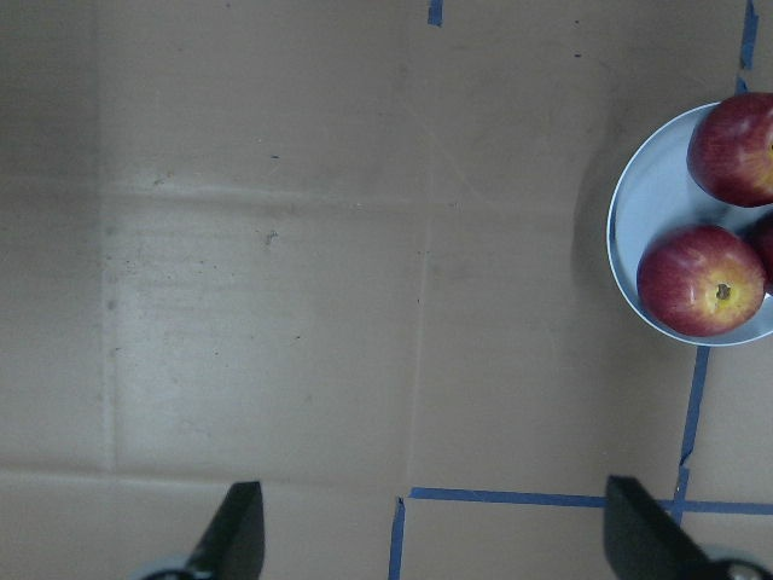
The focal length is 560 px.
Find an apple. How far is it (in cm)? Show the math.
Pixel: (698, 277)
Endpoints: (701, 225), (701, 336)
Size in the image = 336 - 225 = 111 px
Real size ≈ 7.7 cm
Depth = focal length × real size / size in the image = 560 × 7.7 / 111 = 38.8 cm
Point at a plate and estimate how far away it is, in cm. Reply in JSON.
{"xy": [656, 199], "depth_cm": 42.8}
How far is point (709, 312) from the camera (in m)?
0.377
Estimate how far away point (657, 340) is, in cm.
44.9
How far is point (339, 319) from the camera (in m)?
0.444
